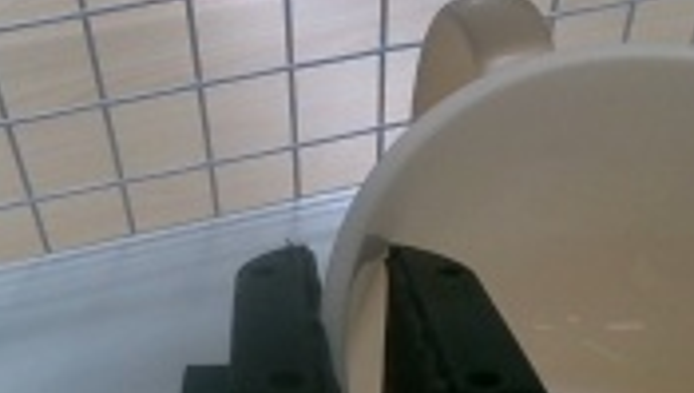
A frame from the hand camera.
Operator: For the point at x=569, y=351 and the point at x=105, y=295, which is farther from the camera?
Robot: point at x=105, y=295
Operator: The point at x=5, y=21 is it farther from camera than the point at x=672, y=144?
Robot: Yes.
Operator: Would the point at x=569, y=37 be farther from the viewpoint than the point at x=93, y=307?
Robot: Yes.
Operator: The point at x=640, y=335 — depth? Measure in millimeters. Digits only.
Robot: 184
Operator: I want to know how far the point at x=105, y=295 is from the point at x=569, y=351. Measure in millimeters. Digits only.
Robot: 121
